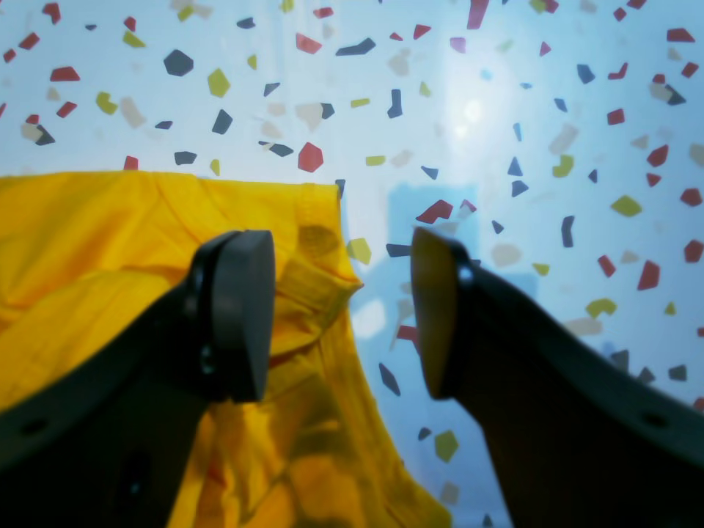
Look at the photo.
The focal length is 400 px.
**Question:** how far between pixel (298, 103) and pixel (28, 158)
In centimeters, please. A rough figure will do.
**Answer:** 14 cm.

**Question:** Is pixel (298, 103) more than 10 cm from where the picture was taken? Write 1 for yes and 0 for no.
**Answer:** 1

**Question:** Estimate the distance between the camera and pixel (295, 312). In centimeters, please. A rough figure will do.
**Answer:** 18 cm.

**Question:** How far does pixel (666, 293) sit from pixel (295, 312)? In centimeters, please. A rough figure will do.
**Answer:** 18 cm.

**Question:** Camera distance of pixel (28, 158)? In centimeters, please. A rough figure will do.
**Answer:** 19 cm.

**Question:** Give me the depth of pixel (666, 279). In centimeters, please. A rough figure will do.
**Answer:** 20 cm.

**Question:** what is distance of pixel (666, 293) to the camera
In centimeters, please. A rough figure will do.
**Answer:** 20 cm.

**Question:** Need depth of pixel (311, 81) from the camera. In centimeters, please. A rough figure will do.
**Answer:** 21 cm.

